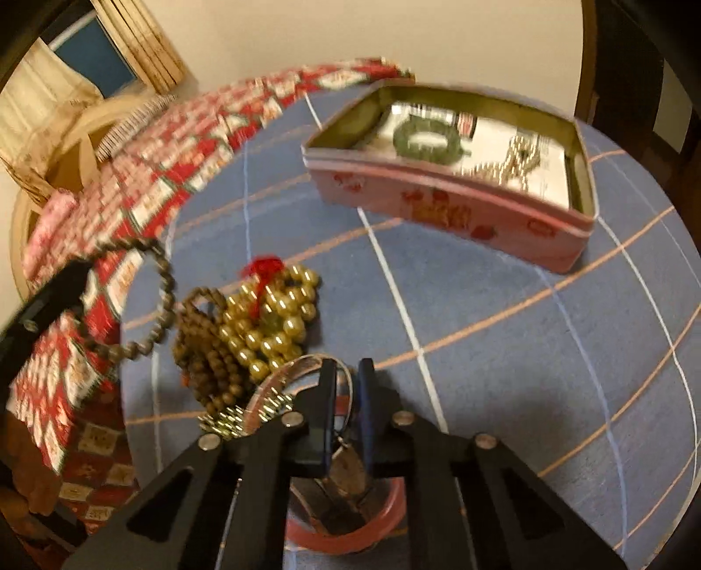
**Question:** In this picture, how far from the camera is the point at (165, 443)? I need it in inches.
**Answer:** 5.2 in

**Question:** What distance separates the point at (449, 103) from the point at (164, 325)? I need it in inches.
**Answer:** 11.5 in

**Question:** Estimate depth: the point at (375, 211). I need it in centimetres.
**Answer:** 18.1 cm

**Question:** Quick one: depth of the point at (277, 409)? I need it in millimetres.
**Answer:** 133 mm

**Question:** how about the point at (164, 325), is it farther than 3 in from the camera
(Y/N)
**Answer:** Y

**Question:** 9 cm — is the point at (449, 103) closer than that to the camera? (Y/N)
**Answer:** N

